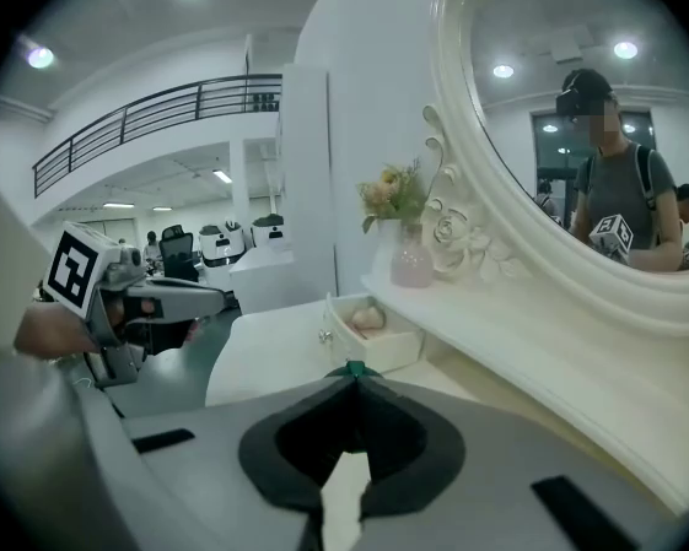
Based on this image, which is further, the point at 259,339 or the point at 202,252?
the point at 202,252

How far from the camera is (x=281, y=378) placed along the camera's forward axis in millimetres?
238

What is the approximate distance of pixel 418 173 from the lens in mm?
360

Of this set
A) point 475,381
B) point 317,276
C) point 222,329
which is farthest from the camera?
point 222,329

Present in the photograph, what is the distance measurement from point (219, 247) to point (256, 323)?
205.3 centimetres

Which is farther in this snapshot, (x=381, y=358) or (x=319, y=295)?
(x=319, y=295)

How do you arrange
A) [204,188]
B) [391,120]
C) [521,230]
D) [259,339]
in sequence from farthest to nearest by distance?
[204,188] > [391,120] > [259,339] > [521,230]

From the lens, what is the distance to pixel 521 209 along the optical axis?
0.16m

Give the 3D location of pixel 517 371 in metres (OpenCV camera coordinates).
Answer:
(0.147, 0.080, 0.108)

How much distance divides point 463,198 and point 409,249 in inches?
4.75

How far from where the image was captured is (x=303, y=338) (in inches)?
13.10

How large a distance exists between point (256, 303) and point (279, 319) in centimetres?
68.5

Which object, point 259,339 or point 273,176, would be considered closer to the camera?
point 259,339

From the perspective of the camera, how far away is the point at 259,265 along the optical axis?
990 millimetres

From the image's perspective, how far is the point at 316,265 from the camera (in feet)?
3.44

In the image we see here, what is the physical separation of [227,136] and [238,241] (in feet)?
5.71

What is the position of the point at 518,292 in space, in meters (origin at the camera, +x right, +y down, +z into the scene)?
(0.228, 0.020, 0.184)

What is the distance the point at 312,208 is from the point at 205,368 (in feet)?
4.59

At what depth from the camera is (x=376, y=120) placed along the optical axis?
0.47 meters

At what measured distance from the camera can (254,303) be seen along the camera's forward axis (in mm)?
988

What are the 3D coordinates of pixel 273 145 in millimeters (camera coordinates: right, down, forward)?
(-1245, -2246, 2777)

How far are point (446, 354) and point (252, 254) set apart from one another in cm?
149.1

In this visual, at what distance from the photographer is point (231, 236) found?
199.0 cm
